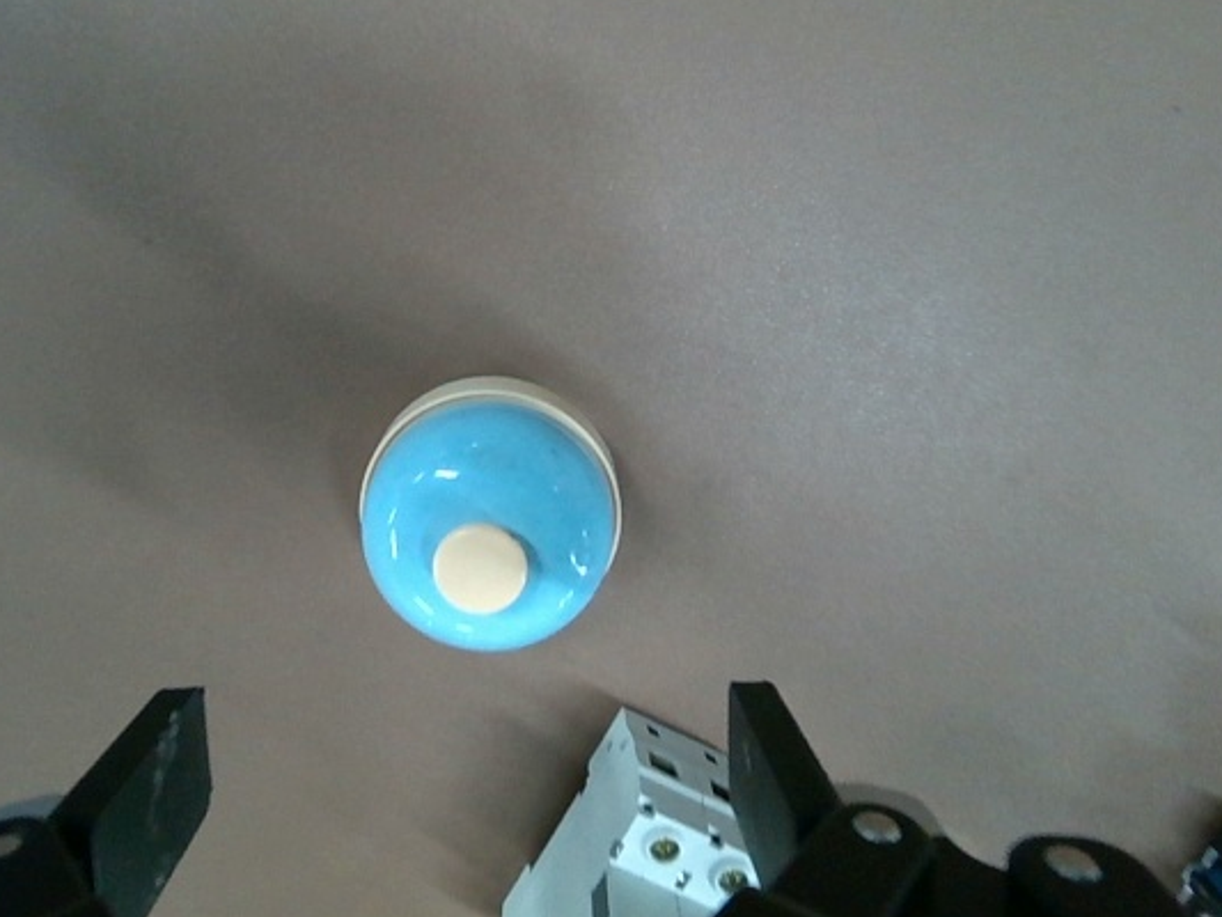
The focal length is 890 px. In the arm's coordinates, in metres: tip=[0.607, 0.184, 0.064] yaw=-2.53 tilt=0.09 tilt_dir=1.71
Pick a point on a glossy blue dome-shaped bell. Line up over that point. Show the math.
Glossy blue dome-shaped bell: at (491, 505)
Where the gripper would land: (480, 625)
Gap right in the image ≈ 0.002 m
Gap up in the image ≈ 0.028 m
Image right, in the arm's axes = (cos(yaw), sin(yaw)) = (cos(-2.53), sin(-2.53)) = (-0.819, -0.574)
Image up, in the arm's axes = (-sin(yaw), cos(yaw)) = (0.574, -0.819)
Move = gap right * image right + gap up * image up = 0.002 * (-0.819, -0.574) + 0.028 * (0.574, -0.819) = (0.014, -0.024) m
Target = tip + move = (0.607, 0.184) + (0.014, -0.024) = (0.621, 0.160) m
Length of the move = sqrt(0.014^2 + (-0.024)^2) = 0.028 m
Already lined up (within 0.02 m)? 0.028 >= 0.02, so no
